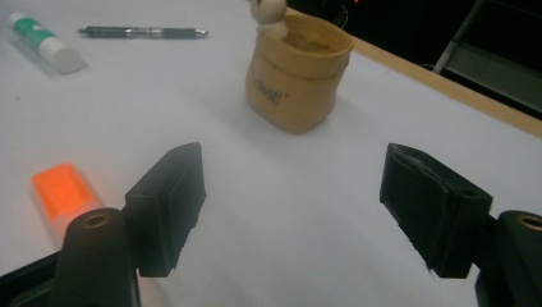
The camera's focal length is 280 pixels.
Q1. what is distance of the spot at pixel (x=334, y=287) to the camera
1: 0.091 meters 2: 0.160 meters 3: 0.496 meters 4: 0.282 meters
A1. 2

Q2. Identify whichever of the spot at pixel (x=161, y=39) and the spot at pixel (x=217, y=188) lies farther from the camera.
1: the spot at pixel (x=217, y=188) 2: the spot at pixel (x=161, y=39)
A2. 2

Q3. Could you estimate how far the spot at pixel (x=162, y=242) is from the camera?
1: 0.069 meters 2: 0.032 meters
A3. 1

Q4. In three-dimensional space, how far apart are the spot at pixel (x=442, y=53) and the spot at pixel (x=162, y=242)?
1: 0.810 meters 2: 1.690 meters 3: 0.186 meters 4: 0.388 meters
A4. 2

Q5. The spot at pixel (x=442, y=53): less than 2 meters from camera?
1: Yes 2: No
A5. 1

